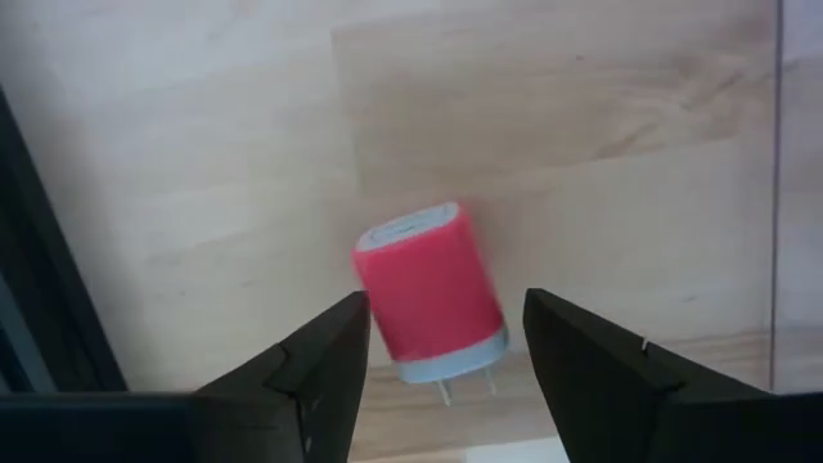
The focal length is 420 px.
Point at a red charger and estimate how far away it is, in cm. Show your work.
Position in the image: (431, 290)
Opposite edges: (403, 217), (457, 378)
Apparent size = √((457 − 403)² + (378 − 217)²) = 170 px
True size ≈ 4.1 cm
Distance = focal length × true size / apparent size = 420 × 4.1 / 170 = 10.1 cm
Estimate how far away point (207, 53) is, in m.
0.105
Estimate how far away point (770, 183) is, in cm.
10.9
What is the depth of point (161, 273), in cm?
12.1
